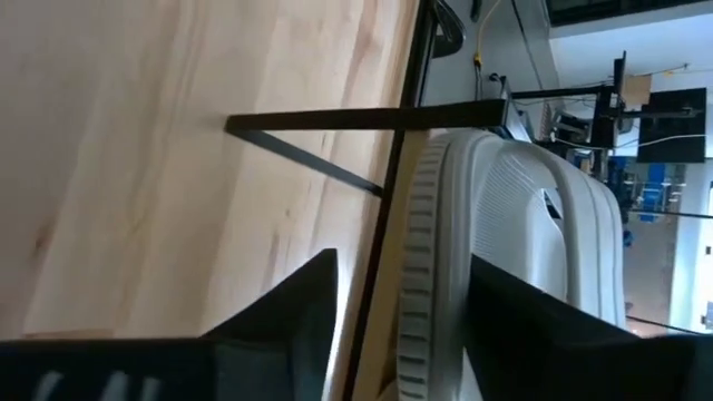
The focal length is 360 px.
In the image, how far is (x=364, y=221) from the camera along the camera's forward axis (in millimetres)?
380

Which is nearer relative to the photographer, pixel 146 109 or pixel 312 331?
pixel 312 331

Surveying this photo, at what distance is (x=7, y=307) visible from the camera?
0.530ft

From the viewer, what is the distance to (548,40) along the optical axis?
4.909 meters

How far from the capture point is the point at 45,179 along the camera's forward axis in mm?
168

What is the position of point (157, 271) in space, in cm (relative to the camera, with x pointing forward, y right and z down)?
(21.3, -12.3, 4.1)

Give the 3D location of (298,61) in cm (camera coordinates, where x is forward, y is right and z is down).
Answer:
(28.7, -5.2, -11.2)

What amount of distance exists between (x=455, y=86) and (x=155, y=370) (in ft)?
9.395

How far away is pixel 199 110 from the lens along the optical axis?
22.5 centimetres

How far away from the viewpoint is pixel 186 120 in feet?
0.719

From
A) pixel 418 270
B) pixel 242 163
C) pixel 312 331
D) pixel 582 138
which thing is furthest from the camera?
pixel 582 138

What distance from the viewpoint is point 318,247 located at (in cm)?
32.6

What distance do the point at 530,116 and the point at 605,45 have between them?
74.92 inches

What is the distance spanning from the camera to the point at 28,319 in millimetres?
168

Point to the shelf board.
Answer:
(379, 291)

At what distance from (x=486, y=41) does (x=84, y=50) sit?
3.343 meters

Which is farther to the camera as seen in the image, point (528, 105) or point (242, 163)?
point (528, 105)

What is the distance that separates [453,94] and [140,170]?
270.7 centimetres
